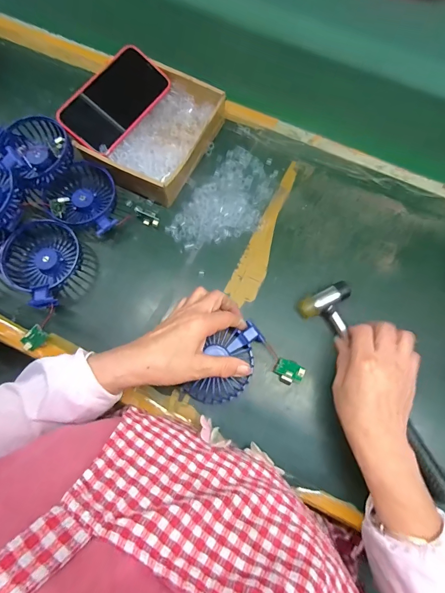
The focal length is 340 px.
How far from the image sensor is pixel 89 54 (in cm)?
49.7

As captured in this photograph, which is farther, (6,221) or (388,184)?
(388,184)

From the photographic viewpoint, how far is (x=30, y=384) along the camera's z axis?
12.78 inches

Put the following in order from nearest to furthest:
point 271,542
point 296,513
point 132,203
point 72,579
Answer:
point 72,579 < point 271,542 < point 296,513 < point 132,203

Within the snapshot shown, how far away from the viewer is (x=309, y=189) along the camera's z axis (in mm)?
458

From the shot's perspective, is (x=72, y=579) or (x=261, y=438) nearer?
(x=72, y=579)

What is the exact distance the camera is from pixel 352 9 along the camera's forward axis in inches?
19.53

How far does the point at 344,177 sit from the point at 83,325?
0.40 meters

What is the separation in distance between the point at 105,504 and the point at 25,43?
63.1cm

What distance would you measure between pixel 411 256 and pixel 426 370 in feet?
0.46

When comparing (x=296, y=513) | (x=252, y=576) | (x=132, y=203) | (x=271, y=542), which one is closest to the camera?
(x=252, y=576)

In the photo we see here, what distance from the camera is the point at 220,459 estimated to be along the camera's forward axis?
12.21 inches

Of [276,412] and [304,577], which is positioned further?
[276,412]

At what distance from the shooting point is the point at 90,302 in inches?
16.83

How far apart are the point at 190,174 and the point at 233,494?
37.4cm

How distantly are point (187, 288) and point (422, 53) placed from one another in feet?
1.77

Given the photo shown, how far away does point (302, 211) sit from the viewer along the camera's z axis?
0.45 metres

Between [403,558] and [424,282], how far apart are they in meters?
0.29

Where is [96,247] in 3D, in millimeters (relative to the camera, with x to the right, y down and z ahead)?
(-166, -67, 438)

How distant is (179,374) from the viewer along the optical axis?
33.4 cm

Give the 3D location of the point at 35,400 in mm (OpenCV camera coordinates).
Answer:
(-170, 92, 311)

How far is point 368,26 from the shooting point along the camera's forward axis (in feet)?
1.66

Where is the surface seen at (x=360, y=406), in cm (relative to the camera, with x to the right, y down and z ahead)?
(13.0, 10.1, 33.2)
